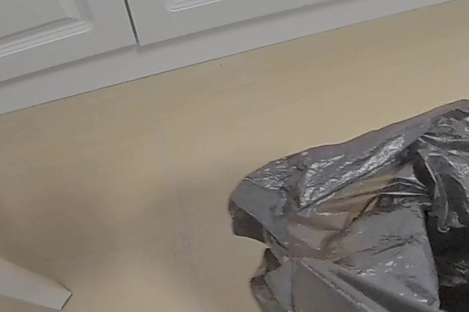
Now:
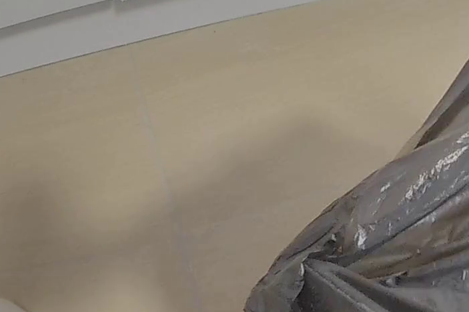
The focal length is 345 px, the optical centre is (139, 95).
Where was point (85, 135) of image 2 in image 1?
[113, 153]
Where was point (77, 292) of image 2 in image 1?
[106, 275]
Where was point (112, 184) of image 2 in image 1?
[134, 193]
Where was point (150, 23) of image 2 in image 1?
[166, 60]
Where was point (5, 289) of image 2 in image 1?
[51, 272]
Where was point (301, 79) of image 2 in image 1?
[291, 107]
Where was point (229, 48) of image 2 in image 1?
[232, 80]
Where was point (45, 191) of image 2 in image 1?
[82, 198]
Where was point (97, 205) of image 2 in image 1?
[122, 209]
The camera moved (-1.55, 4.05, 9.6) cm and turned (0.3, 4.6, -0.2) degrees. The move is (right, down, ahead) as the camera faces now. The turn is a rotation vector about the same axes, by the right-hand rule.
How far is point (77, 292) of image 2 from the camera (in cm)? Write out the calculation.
Same point in image 1: (106, 275)
Lens distortion: too large to triangulate
Depth ~ 28.4 cm
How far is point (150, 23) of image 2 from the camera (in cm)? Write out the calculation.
Same point in image 1: (166, 60)
Lens distortion: small
Corrected for the turn = (166, 60) rotated by (-0.3, -4.6, 0.2) degrees = (138, 62)
Parallax in y = 62 - 23 = 39 px
Pixels from centre = 62 - 95 = -33 px
Depth = (focal length * move down - pixels from centre * move ahead) / parallax = (345 * 4.05 - (-33) * 9.6) / 39 = (1397.25 - (-316.8)) / 39 = 1714.05 / 39 = 43.9 cm
